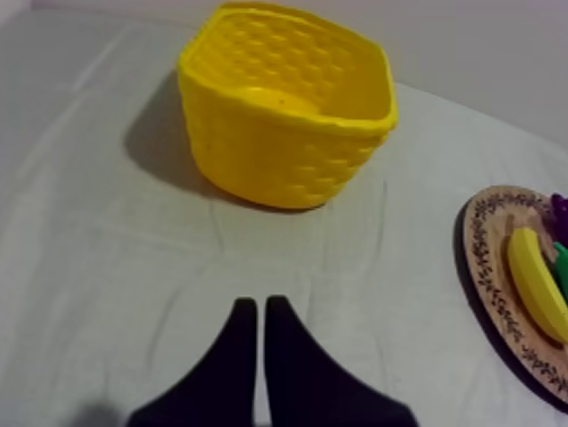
- For the log: distance between the point at (532, 162) and the yellow basket @ (272, 159), in inches? A rough figure will do. Write numbers in words.
- Twenty-one inches.
- How far away from the viewer does the yellow basket @ (272, 159) sit, in inches? A rough figure will do. Write numbers in words.
- Fourteen inches.
- Measure the straight-line distance from the point at (527, 252) to the point at (558, 197). Give it in inches. A rough figure will do. Write numbers in words.
- Six inches.
- What's the depth of the point at (456, 151) in this frame, in inches? A rough figure will do. Write numbers in words.
- Twenty-three inches.
- How much is the distance from the point at (252, 158) to the point at (450, 162), in inches? A rough figure will do. Write numbers in words.
- Thirteen inches.
- Work out which of the point at (252, 158) and the point at (450, 162) is closer to the camera.
- The point at (252, 158).
- How far is the point at (456, 151) from the point at (382, 68), in inches? A rough figure will do. Write numbers in words.
- Nine inches.
